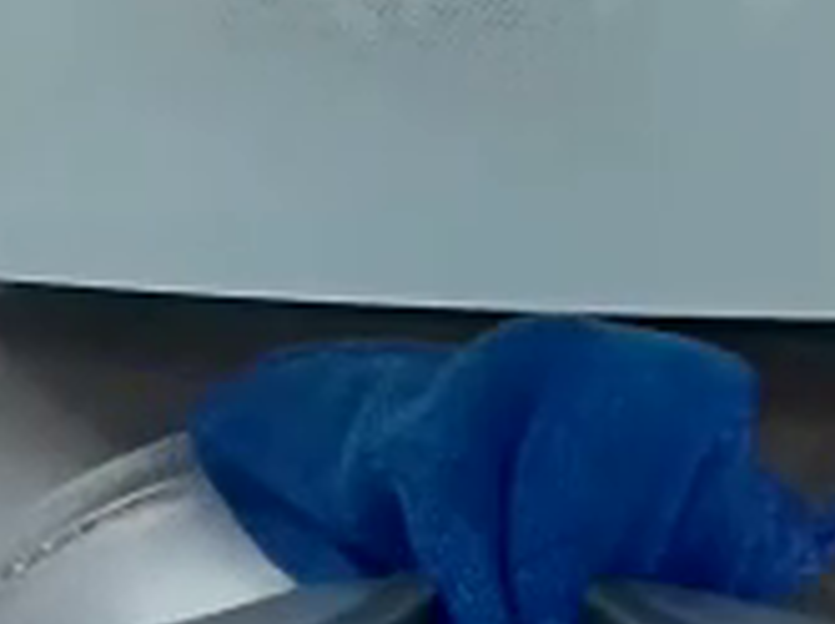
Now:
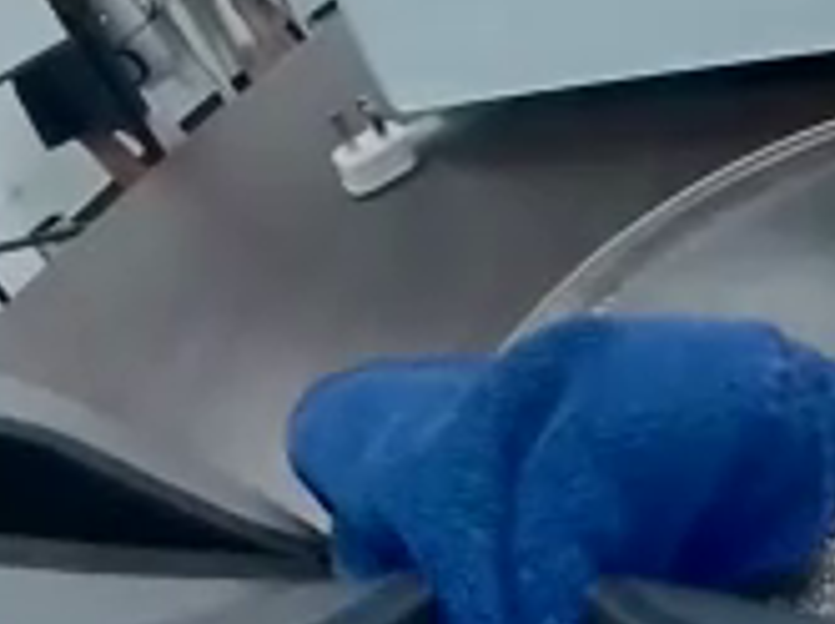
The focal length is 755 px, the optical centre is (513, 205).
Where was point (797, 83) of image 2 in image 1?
[294, 315]
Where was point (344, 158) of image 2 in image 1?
out of view
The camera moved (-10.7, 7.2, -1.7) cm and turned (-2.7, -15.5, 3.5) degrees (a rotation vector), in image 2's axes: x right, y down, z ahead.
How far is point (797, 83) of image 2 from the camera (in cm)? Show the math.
Same point in image 1: (294, 315)
Lens distortion: too large to triangulate
Depth by eye: about 26.7 cm
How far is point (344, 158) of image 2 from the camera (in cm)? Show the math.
Same point in image 1: out of view, so can't triangulate
Depth by eye: about 34.3 cm
